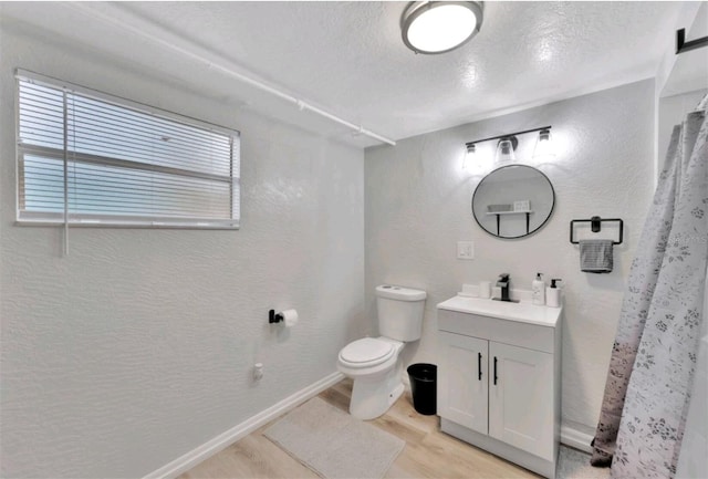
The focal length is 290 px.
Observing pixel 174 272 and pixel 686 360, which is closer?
pixel 686 360

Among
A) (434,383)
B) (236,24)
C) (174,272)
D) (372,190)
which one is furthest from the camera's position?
(372,190)

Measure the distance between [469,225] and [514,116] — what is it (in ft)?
2.64

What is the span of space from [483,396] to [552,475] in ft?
1.52

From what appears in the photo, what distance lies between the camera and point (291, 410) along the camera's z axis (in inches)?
85.0

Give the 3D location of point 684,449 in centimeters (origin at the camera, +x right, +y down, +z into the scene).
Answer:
(105, 67, 93)

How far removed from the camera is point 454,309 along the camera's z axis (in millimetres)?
1845

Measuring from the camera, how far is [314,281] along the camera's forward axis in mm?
2385

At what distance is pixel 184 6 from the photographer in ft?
3.63

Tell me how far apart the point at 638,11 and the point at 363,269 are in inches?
91.2

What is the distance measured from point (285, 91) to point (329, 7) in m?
0.70

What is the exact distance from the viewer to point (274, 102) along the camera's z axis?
1842mm

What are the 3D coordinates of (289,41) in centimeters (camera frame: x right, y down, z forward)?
(-29, -89, 131)

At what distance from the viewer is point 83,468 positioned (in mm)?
1311

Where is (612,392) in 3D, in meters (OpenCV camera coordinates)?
(1.28, 0.76, 1.44)

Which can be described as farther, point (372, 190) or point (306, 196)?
point (372, 190)

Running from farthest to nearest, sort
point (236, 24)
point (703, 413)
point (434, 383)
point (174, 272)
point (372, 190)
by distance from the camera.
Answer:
point (372, 190) → point (434, 383) → point (174, 272) → point (236, 24) → point (703, 413)

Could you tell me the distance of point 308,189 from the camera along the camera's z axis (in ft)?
7.66

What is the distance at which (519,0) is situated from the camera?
108 centimetres

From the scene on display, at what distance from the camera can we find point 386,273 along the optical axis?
2697 mm

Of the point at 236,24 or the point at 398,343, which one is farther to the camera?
the point at 398,343

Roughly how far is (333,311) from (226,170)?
4.65ft

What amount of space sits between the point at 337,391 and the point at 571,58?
267 centimetres
